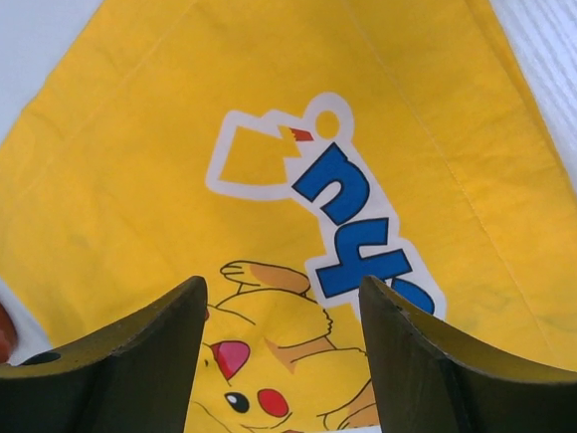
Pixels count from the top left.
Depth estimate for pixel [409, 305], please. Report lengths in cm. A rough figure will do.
Roughly 11 centimeters.

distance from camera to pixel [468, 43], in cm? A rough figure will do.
Roughly 19 centimeters.

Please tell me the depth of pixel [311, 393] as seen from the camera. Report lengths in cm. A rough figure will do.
I'd estimate 34 centimeters.

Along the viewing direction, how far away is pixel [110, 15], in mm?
Approximately 258 millimeters.

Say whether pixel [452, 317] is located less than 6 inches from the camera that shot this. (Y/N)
N

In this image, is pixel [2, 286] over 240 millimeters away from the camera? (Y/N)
Y

